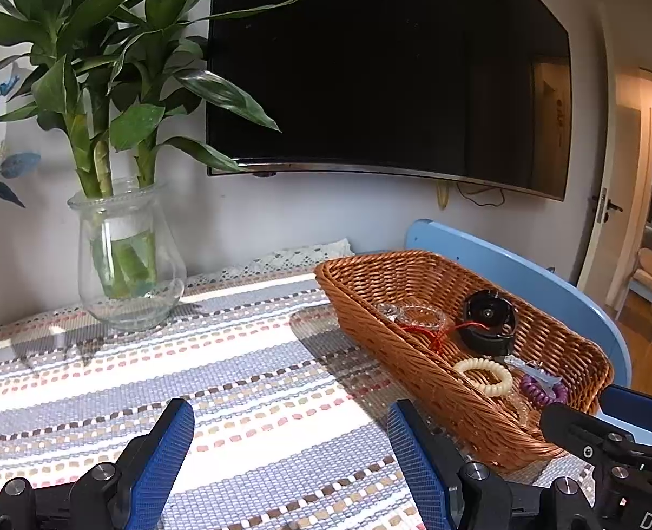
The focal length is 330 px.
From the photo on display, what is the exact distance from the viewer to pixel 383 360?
288 mm

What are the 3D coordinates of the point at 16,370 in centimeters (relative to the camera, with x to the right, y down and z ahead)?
(-32.7, 9.7, 22.6)

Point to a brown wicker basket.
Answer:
[355,290]

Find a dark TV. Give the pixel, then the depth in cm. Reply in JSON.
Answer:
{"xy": [382, 63], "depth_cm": 36.5}

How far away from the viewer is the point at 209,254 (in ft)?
1.47

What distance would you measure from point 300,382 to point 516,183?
0.61 metres

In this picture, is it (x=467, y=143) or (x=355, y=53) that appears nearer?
(x=355, y=53)

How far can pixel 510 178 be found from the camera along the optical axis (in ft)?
1.94

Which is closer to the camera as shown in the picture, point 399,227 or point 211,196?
point 211,196

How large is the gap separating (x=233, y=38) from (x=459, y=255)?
0.43 m

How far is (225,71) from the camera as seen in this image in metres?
0.28

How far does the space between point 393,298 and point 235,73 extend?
0.31 m

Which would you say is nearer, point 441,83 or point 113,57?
point 113,57

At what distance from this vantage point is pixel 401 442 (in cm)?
9.8

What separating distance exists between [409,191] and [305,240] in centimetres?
22.5

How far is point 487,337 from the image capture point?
0.928 feet

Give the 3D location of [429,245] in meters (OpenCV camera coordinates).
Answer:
(0.175, -0.036, 0.550)

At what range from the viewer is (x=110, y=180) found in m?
0.30

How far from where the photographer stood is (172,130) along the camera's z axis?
1.102ft
